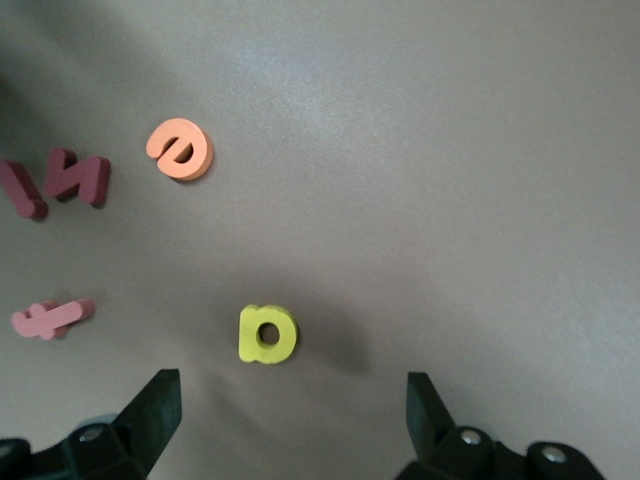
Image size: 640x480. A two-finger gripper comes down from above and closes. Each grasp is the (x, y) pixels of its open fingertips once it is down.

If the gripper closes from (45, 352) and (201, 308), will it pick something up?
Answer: No

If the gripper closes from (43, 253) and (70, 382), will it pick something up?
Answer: Yes

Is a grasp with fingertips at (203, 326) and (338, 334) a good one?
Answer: Yes

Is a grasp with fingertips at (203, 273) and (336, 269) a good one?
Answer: No

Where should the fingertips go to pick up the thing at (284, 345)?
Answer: [[219, 328], [322, 333]]

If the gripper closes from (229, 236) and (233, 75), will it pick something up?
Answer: No

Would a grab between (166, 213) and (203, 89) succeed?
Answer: Yes

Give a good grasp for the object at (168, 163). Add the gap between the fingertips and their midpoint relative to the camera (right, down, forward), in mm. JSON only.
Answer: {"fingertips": [[162, 199], [203, 101]], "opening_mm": 47, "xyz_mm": [-62, -40, 172]}

